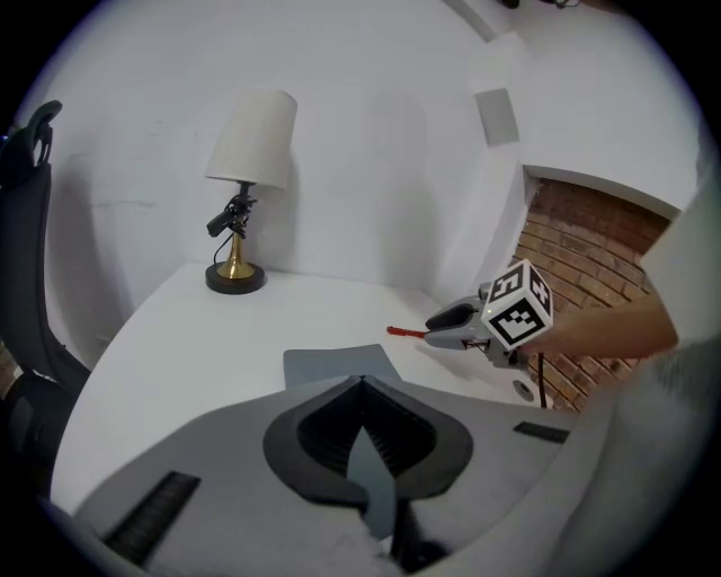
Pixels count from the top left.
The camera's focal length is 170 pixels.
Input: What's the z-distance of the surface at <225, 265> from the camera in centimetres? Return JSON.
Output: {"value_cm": 30.7}
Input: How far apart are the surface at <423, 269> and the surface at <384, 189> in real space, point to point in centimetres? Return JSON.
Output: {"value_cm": 35.8}
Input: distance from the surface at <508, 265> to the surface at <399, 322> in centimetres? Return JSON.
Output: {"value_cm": 66.7}
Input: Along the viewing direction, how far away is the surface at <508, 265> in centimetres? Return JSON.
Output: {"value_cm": 64.5}
